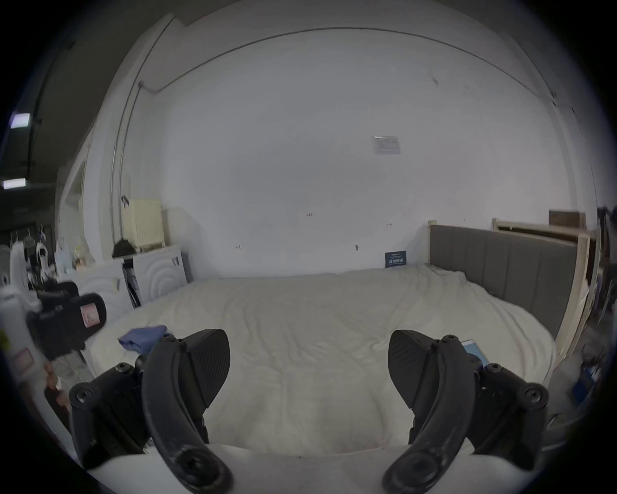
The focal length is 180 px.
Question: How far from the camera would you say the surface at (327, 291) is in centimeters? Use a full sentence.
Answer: The camera is separated from the surface at (327, 291) by 99.3 cm.

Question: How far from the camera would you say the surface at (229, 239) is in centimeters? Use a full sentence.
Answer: The camera is separated from the surface at (229, 239) by 151.1 cm.

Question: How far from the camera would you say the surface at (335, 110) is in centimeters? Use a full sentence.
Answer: The camera is separated from the surface at (335, 110) by 122.7 cm.

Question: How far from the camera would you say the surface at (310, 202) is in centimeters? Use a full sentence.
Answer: The camera is separated from the surface at (310, 202) by 136.7 cm.

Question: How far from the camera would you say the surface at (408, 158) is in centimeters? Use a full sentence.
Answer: The camera is separated from the surface at (408, 158) by 119.8 cm.

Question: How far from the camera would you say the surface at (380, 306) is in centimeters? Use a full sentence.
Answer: The camera is separated from the surface at (380, 306) by 72.9 cm.

